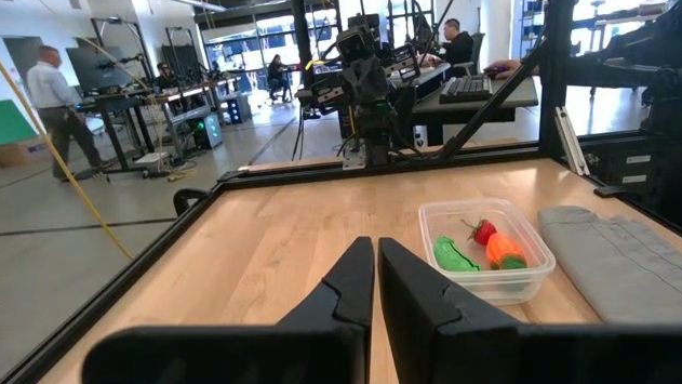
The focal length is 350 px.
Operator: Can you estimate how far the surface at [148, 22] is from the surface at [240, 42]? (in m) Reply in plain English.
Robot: Taking depth into account, the surface at [240, 42] and the surface at [148, 22] are 1.181 metres apart.
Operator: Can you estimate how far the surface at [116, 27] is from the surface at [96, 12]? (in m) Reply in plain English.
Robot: Taking depth into account, the surface at [96, 12] and the surface at [116, 27] are 0.551 metres apart.
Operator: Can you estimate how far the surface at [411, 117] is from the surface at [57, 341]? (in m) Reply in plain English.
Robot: Taking depth into account, the surface at [57, 341] and the surface at [411, 117] are 0.970 metres apart.
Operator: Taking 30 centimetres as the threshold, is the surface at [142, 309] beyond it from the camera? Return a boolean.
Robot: True
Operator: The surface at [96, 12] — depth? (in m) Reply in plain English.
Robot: From the viewpoint of this photo, the surface at [96, 12] is 4.550 metres away.
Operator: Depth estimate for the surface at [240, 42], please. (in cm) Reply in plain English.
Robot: The camera sees the surface at [240, 42] at a depth of 489.8 centimetres.
